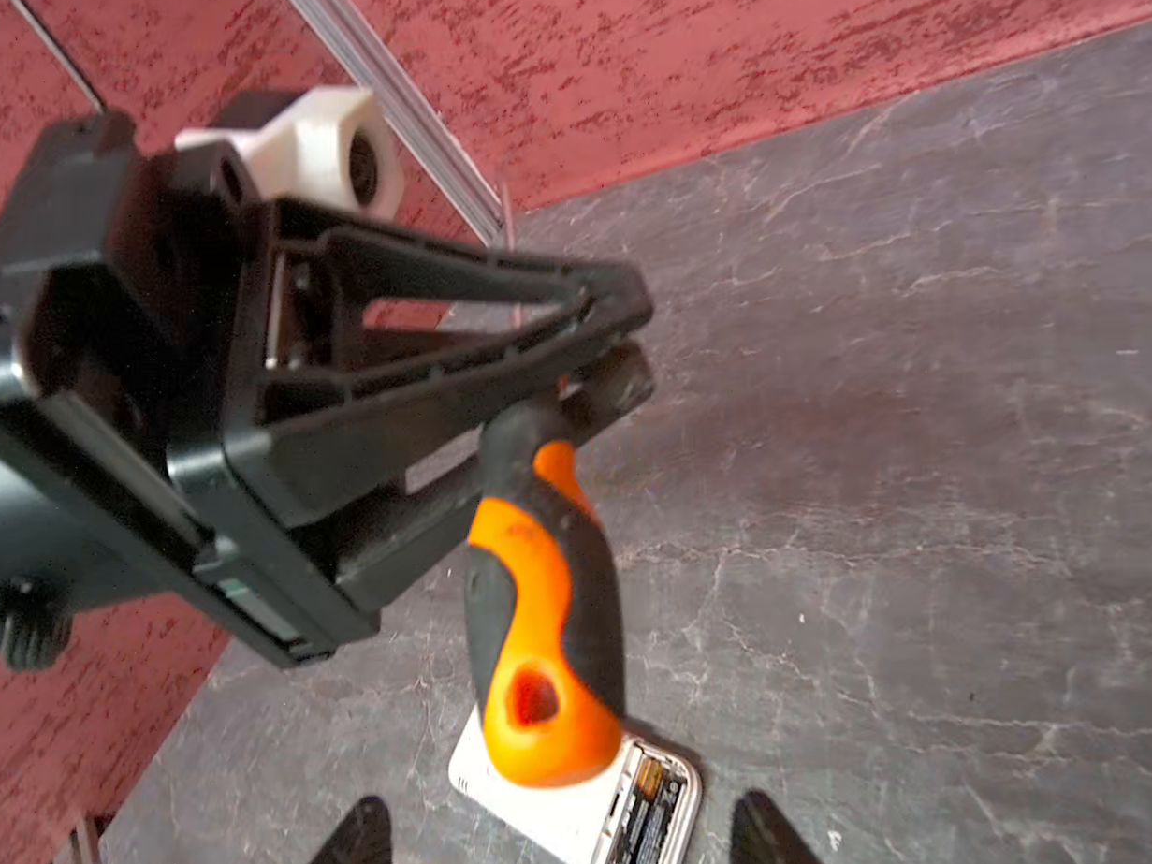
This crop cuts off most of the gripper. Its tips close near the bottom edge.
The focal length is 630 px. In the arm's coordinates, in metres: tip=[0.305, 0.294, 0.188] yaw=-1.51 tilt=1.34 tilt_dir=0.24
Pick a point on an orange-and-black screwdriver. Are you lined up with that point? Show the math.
Orange-and-black screwdriver: at (544, 606)
Where the gripper would land if lowered straight down: (543, 833)
Offset right in the image ≈ 0.015 m
Offset up in the image ≈ 0.021 m
Image right, in the arm's axes = (cos(yaw), sin(yaw)) = (cos(-1.51), sin(-1.51)) = (0.061, -0.998)
Image up, in the arm's axes = (-sin(yaw), cos(yaw)) = (0.998, 0.061)
Move = offset right × image right + offset up × image up = 0.015 × (0.061, -0.998) + 0.021 × (0.998, 0.061) = (0.022, -0.014) m
Target = tip + move = (0.305, 0.294) + (0.022, -0.014) = (0.327, 0.280) m
Length of the move = √(0.022² + (-0.014)²) = 0.026 m
Lined up (within 0.02 m)? 0.026 ≥ 0.02, so no
